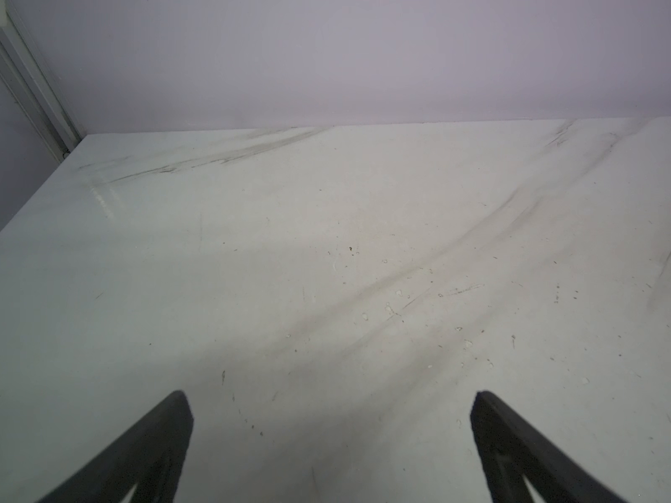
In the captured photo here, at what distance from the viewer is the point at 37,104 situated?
0.330 metres

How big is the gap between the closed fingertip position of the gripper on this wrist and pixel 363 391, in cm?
8.1

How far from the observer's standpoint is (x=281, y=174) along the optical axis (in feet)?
1.036

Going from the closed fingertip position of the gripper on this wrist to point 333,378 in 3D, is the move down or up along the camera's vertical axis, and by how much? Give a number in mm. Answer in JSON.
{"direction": "down", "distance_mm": 24}

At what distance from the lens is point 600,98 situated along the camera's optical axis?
460 millimetres

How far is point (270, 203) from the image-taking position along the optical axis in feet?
0.925

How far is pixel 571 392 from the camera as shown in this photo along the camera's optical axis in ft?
0.562

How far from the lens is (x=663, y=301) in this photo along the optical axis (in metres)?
0.217

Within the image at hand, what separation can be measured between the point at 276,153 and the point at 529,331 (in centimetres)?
30.3

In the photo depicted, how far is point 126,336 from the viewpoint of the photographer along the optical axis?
0.620 feet

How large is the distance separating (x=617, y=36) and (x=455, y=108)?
0.769 feet

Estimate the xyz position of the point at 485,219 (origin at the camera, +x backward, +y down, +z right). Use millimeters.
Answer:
(-275, -29, 146)

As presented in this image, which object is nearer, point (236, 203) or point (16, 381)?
point (16, 381)

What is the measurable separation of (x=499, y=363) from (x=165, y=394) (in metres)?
0.206

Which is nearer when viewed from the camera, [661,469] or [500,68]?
[661,469]

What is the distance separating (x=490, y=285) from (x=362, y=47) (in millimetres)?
321

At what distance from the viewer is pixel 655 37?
408mm

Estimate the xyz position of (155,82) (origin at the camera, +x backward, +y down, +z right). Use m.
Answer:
(-0.359, -0.202, -0.230)

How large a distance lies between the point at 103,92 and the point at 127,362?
1.160 ft

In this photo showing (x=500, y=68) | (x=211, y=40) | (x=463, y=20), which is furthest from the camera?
(x=500, y=68)

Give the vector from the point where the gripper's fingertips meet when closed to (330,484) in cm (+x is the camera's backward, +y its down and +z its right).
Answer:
(-4.5, 5.9, -0.3)

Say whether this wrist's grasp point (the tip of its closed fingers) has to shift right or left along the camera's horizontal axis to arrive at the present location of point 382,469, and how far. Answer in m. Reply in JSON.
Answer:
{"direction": "right", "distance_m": 0.024}

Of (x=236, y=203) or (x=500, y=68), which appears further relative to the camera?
(x=500, y=68)

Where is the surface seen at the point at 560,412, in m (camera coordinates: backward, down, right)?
(-0.164, 0.087, 0.130)

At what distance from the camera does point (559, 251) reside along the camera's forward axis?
0.250 metres

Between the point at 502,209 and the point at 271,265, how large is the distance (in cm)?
23.3

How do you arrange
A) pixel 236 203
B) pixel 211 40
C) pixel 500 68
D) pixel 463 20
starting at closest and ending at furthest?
pixel 236 203
pixel 211 40
pixel 463 20
pixel 500 68
